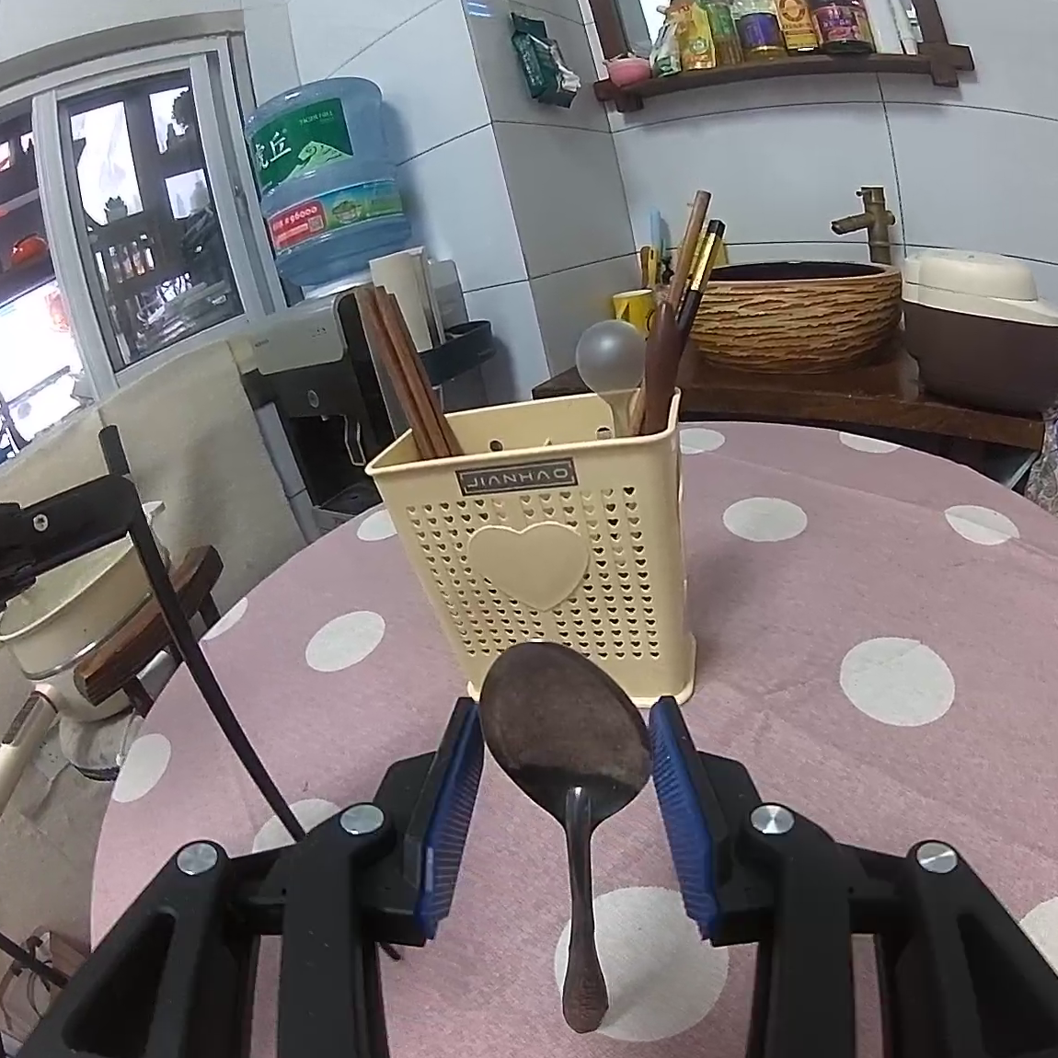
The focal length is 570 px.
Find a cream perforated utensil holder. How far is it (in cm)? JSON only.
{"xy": [541, 545], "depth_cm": 25.5}
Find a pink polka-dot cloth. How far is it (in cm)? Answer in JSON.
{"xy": [891, 618], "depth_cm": 31.5}
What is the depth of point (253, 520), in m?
1.044
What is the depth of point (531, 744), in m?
0.111
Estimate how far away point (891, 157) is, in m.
0.717
